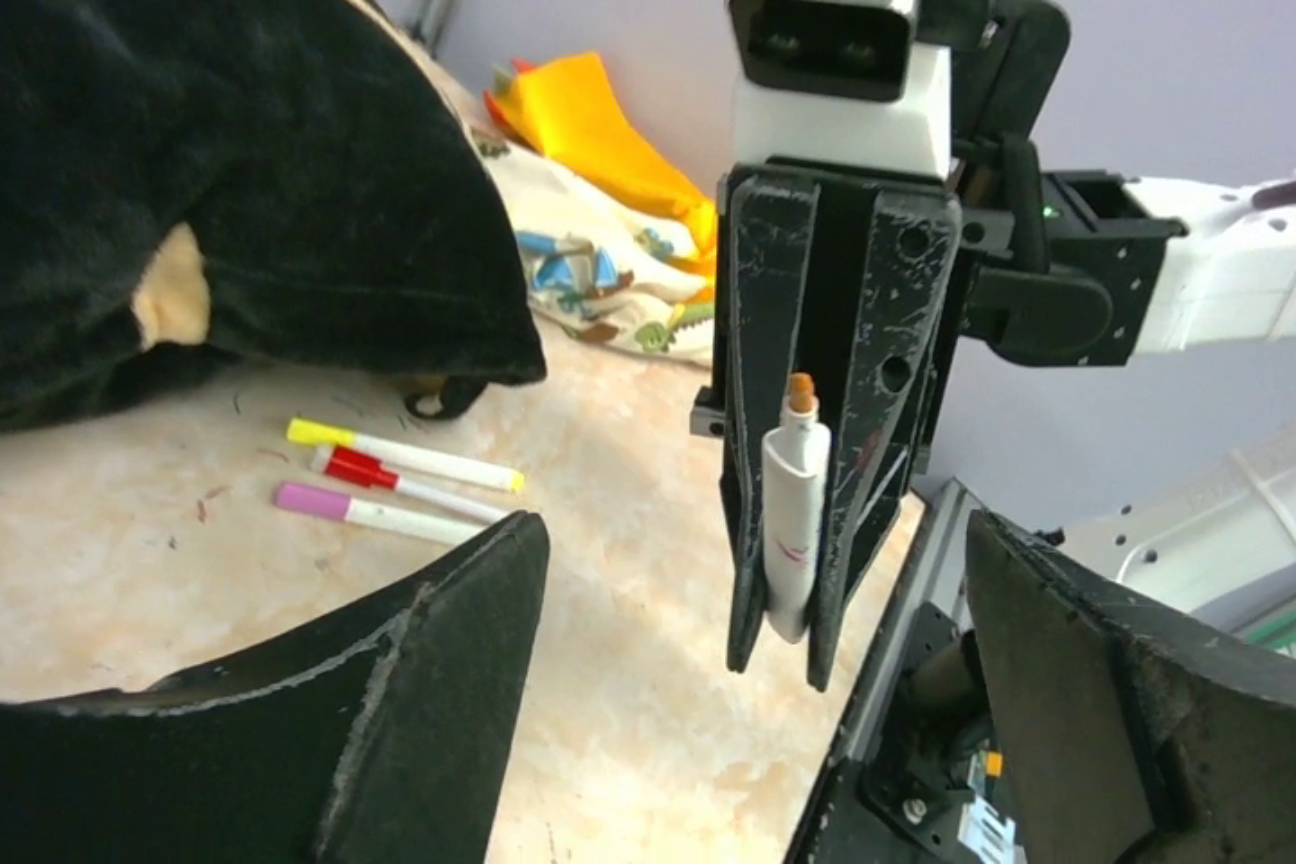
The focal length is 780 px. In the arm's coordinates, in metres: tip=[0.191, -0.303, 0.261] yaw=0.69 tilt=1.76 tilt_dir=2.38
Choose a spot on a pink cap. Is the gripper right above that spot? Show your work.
Pink cap: at (305, 499)
Spot straight below the gripper: (754, 533)
Error right in the picture ≈ -0.107 m
Error up in the picture ≈ 0.163 m
Picture right, in the arm's axes = (cos(yaw), sin(yaw)) = (cos(0.69), sin(0.69)) = (0.771, 0.637)
Picture up, in the arm's axes = (-sin(yaw), cos(yaw)) = (-0.637, 0.771)
Move = error right · picture right + error up · picture up = -0.107 · (0.771, 0.637) + 0.163 · (-0.637, 0.771) = (-0.186, 0.058) m
New position = tip + move = (0.191, -0.303) + (-0.186, 0.058) = (0.005, -0.245) m
Length of the move = √((-0.186)² + 0.058²) = 0.195 m
Lined up (within 0.02 m)? 0.195 ≥ 0.02, so no
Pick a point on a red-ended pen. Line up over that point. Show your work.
Red-ended pen: at (341, 463)
Spot straight below the gripper: (754, 533)
Error right in the picture ≈ -0.101 m
Error up in the picture ≈ 0.189 m
Picture right, in the arm's axes = (cos(yaw), sin(yaw)) = (cos(0.69), sin(0.69)) = (0.771, 0.637)
Picture up, in the arm's axes = (-sin(yaw), cos(yaw)) = (-0.637, 0.771)
Move = error right · picture right + error up · picture up = -0.101 · (0.771, 0.637) + 0.189 · (-0.637, 0.771) = (-0.198, 0.081) m
New position = tip + move = (0.191, -0.303) + (-0.198, 0.081) = (-0.007, -0.222) m
Length of the move = √((-0.198)² + 0.081²) = 0.214 m
Lined up to begin with (within 0.02 m)? 0.214 ≥ 0.02, so no
